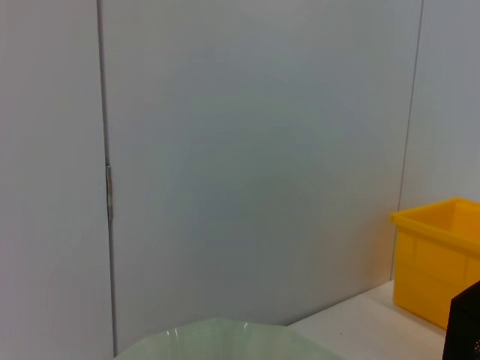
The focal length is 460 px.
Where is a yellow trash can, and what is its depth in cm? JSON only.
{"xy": [437, 258], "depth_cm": 50.9}
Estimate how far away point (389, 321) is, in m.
0.542
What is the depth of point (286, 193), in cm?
48.5
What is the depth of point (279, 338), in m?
0.411
